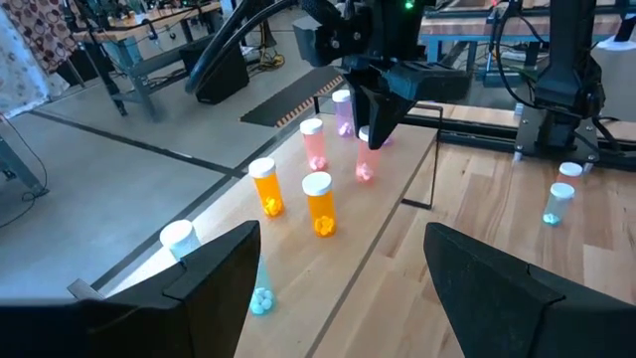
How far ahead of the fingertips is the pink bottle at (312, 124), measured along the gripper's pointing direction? 288 mm
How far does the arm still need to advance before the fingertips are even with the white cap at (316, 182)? 171 mm
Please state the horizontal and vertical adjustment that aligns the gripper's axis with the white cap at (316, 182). left: 14 mm, down: 43 mm
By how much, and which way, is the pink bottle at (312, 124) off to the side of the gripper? left: 20 mm
